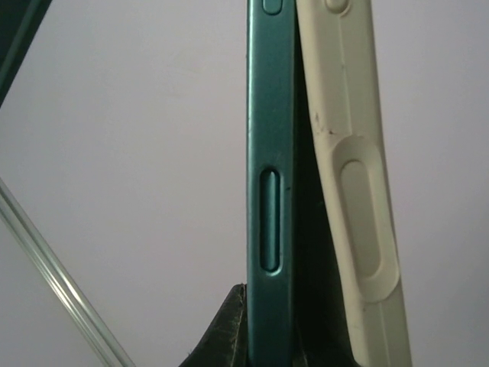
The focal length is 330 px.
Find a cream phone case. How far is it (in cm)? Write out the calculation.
Location: (335, 21)
Endpoints: (322, 186), (386, 179)
Apparent size = sqrt((386 - 322)^2 + (186 - 179)^2) = 64 px
Actual size: about 1.1 cm
Depth = focal length * actual size / apparent size = 330 * 1.1 / 64 = 5.7 cm
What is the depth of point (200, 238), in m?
0.52
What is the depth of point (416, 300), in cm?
41.3
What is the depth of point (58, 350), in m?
0.62
